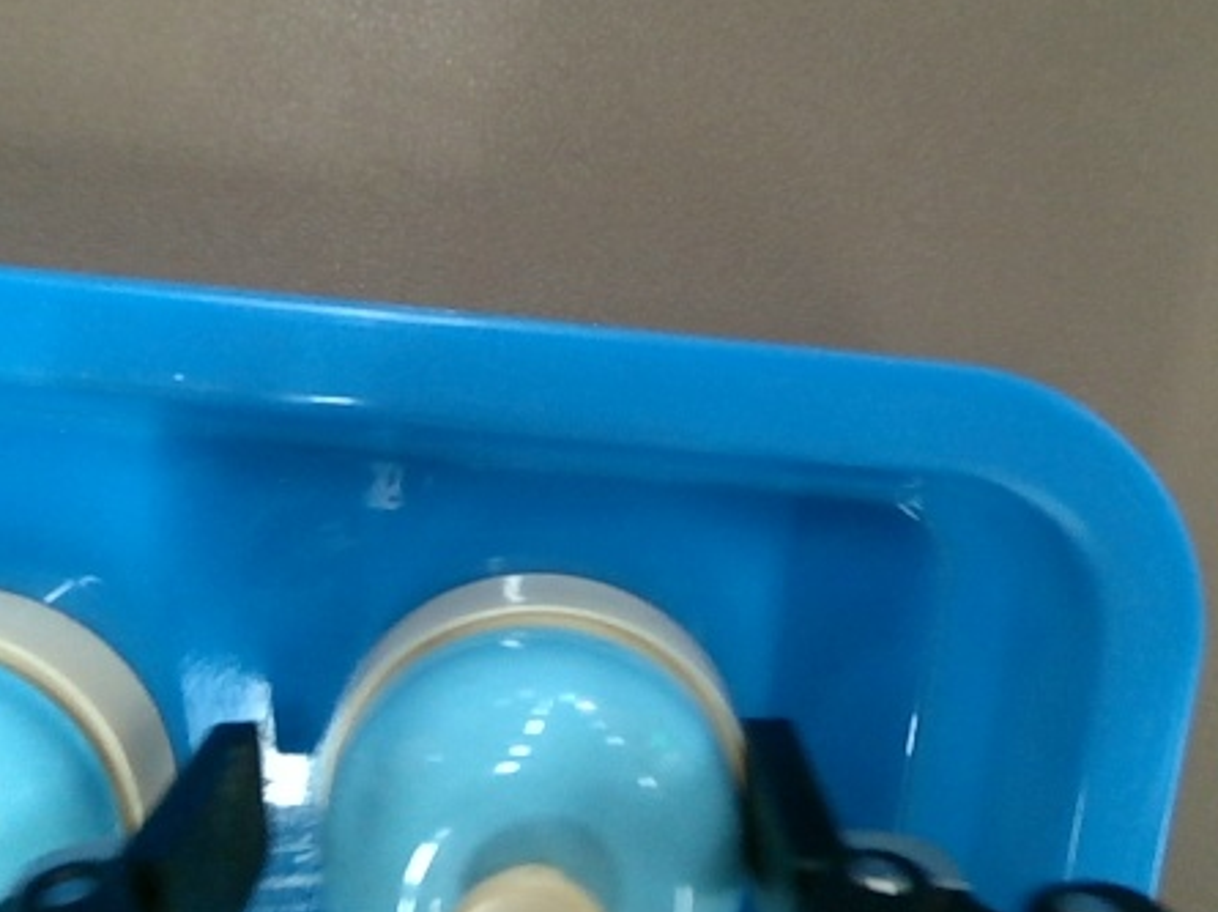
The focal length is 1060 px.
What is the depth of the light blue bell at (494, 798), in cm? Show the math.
Real size: about 5.4 cm
Endpoints: (313, 798), (743, 798)
Apparent size = 743 - 313 = 430 px
Distance from the camera = focal length * real size / apparent size = 1060 * 5.4 / 430 = 13.3 cm
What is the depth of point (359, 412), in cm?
13.2
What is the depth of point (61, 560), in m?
0.161
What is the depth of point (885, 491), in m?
0.159
